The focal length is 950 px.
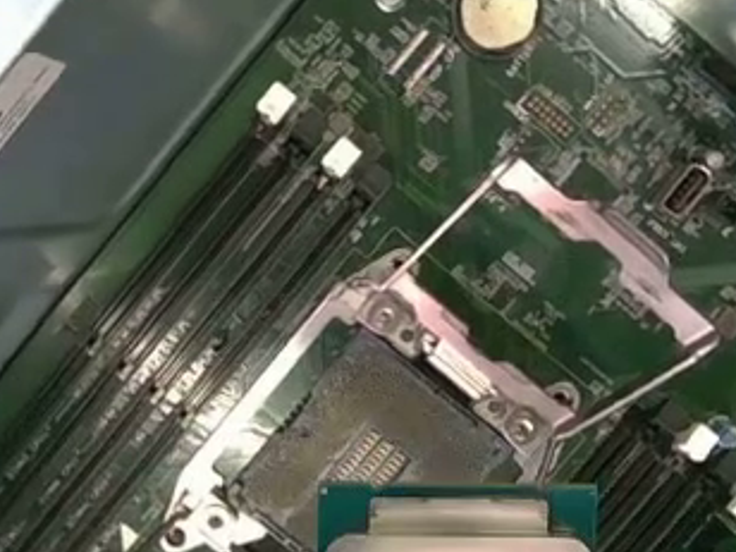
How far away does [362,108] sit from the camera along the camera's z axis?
9.81 inches

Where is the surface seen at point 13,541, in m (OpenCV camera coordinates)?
(-0.095, 0.071, 0.257)

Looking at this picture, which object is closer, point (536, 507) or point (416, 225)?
point (536, 507)

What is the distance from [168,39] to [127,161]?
51mm

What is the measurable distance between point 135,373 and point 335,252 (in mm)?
63

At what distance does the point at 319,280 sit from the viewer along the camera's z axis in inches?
9.91

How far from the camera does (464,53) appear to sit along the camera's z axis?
247 millimetres

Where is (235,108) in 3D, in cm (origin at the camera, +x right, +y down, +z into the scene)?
(-3.5, -4.4, 24.9)

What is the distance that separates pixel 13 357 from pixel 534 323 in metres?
0.140

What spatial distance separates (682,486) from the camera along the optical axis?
0.250m

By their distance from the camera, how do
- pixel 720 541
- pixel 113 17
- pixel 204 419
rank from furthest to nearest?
pixel 204 419
pixel 720 541
pixel 113 17

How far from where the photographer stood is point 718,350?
0.253 m

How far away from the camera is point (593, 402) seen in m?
0.255

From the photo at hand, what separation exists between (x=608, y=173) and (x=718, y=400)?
6.9cm

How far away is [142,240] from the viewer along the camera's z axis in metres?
0.253

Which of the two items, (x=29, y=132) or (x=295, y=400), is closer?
(x=29, y=132)

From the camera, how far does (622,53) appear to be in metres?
0.247

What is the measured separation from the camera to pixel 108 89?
17.2cm

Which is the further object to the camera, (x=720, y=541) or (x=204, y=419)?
(x=204, y=419)

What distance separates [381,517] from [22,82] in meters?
0.084

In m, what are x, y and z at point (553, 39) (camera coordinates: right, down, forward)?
(0.049, -0.062, 0.247)

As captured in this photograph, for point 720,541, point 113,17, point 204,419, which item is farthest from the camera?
point 204,419
